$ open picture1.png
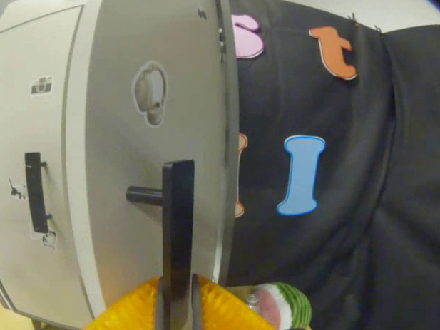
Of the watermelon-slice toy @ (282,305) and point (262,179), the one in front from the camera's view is the watermelon-slice toy @ (282,305).
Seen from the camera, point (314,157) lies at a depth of 15.7 inches.
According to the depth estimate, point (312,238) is 16.8 inches from the camera.
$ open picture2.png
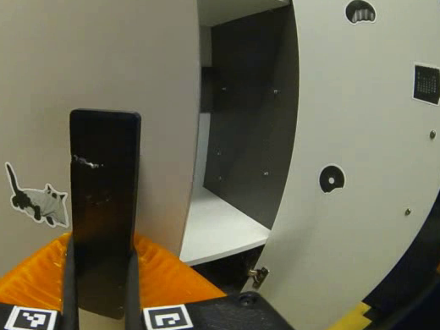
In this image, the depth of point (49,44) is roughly 3.6 inches.
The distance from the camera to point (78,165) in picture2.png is 3.6 inches.
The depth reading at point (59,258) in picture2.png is 4.0 inches.
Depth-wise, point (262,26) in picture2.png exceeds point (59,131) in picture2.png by 3.9 inches.
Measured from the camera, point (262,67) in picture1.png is 14.4 inches away.
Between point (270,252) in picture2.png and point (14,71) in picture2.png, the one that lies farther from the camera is point (270,252) in picture2.png.
